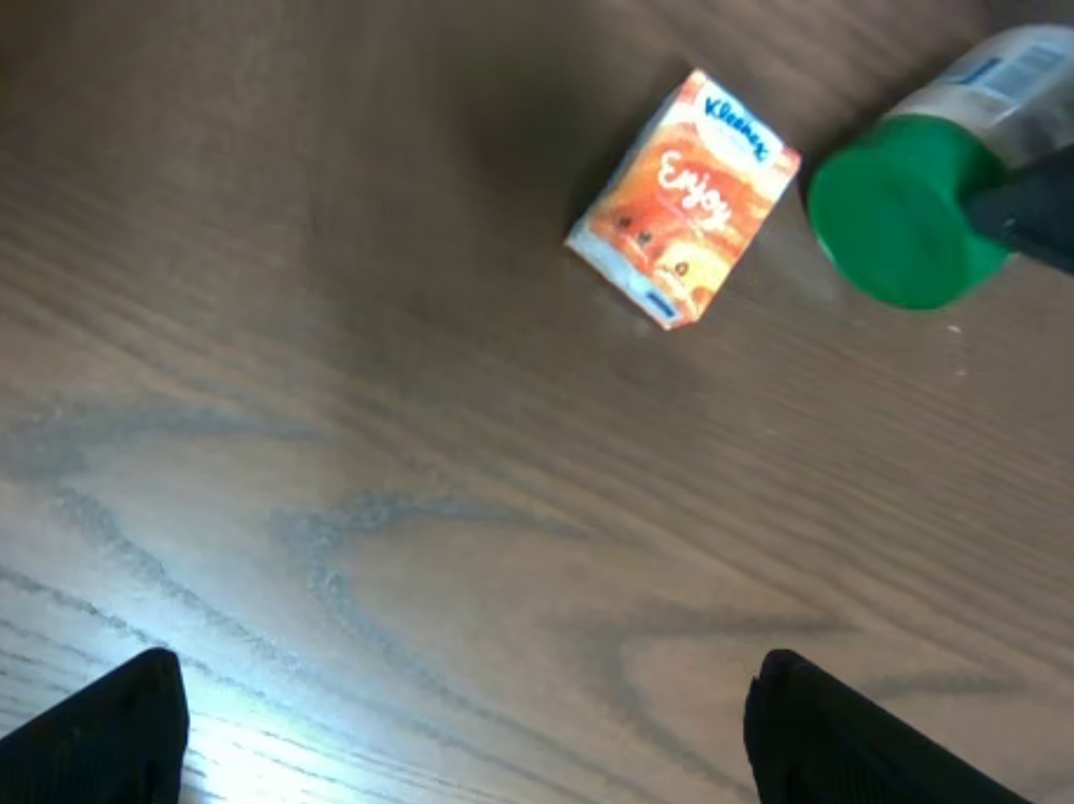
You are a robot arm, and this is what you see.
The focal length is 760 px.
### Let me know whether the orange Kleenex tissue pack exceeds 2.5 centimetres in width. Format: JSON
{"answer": true}

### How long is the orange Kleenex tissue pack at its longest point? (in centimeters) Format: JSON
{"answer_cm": 7.4}

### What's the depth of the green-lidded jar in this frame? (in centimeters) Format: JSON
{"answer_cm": 24.1}

